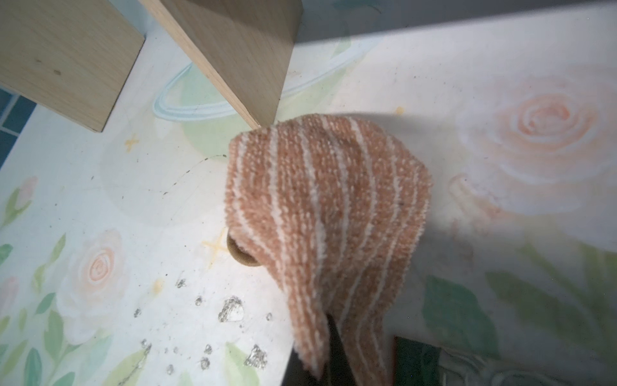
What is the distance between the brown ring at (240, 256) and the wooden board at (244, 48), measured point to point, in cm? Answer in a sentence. I get 14.4 cm.
